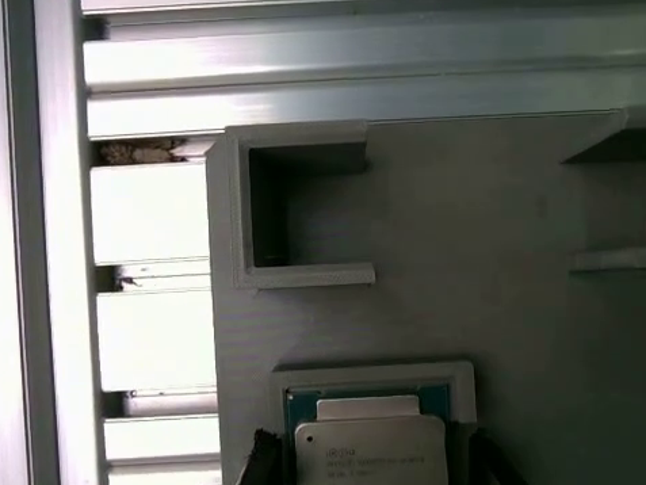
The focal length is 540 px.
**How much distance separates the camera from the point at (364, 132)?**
5 inches

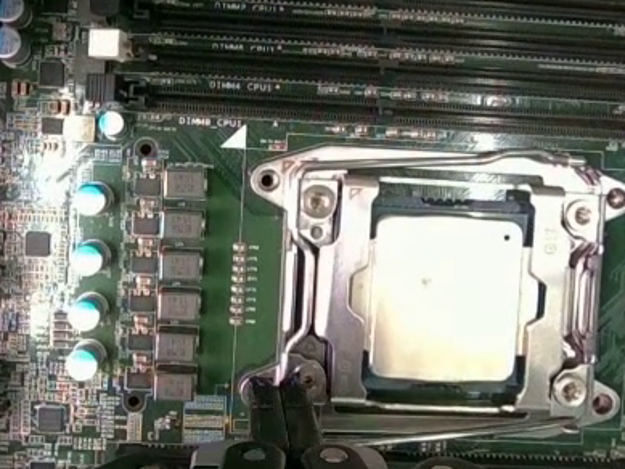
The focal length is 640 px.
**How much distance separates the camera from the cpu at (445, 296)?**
7 inches

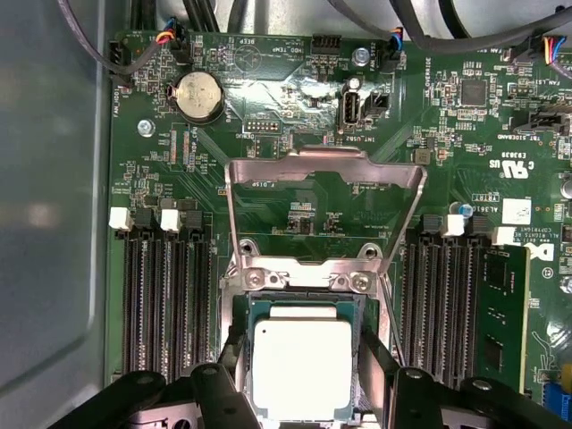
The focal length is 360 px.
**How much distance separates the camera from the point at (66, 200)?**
5 inches

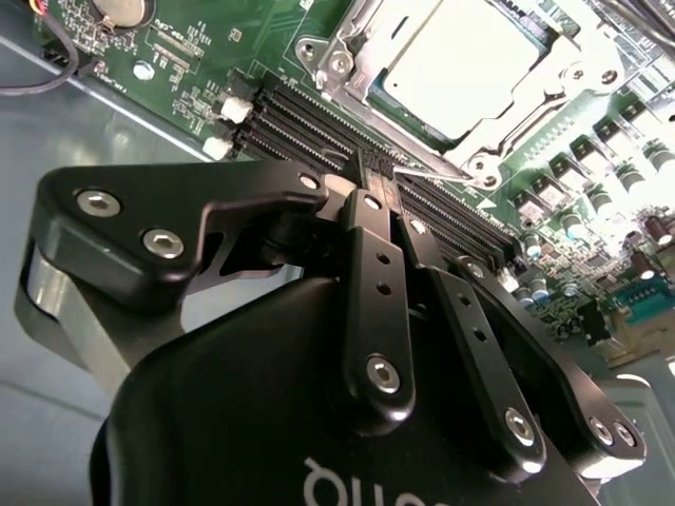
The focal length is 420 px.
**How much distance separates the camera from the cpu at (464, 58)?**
6 inches

